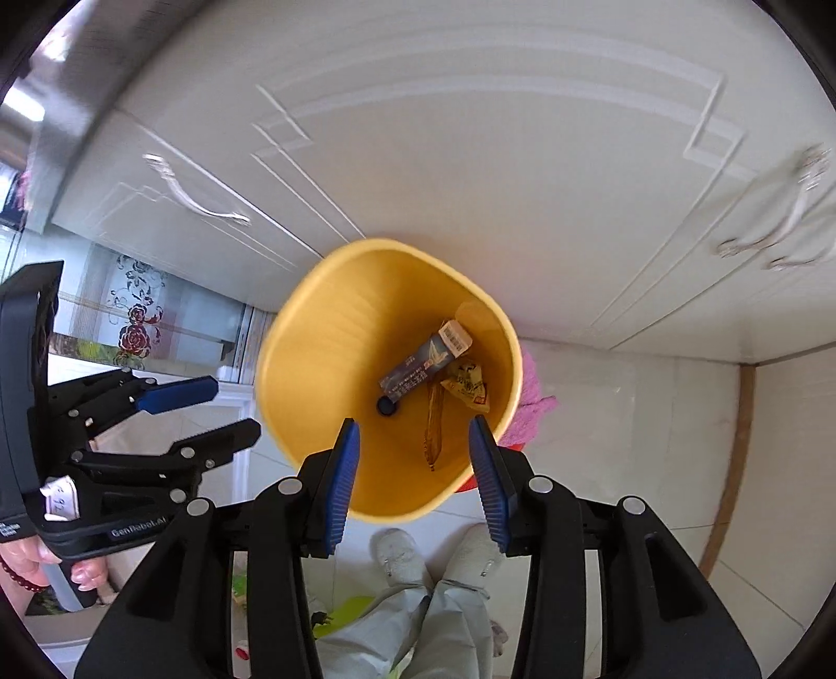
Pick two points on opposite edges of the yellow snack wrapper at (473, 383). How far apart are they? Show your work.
Physical span ≈ 4.2 cm
Opposite edges: (461, 400), (481, 373)
Span in the image = √((481 - 461)² + (400 - 373)²) = 34 px
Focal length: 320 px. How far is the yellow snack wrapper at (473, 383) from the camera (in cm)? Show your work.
Depth = focal length × physical span / span in the image = 320 × 4.2 / 34 = 39.5 cm
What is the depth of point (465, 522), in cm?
64.8
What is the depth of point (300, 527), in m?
0.066
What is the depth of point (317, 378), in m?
0.354
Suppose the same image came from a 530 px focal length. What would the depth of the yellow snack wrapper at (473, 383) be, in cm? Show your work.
Depth = focal length × physical span / span in the image = 530 × 4.2 / 34 = 65.5 cm
